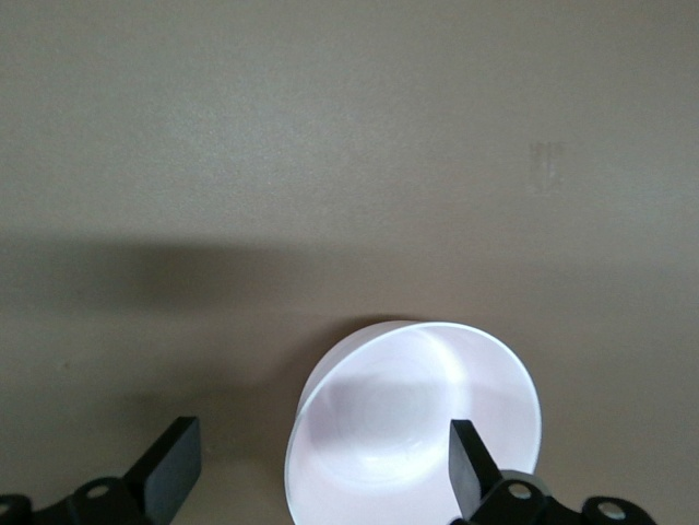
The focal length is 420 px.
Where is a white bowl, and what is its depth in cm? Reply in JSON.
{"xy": [367, 453], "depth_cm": 21.9}
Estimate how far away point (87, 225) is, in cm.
17.2
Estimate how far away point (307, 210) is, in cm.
19.6
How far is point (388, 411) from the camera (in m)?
0.219
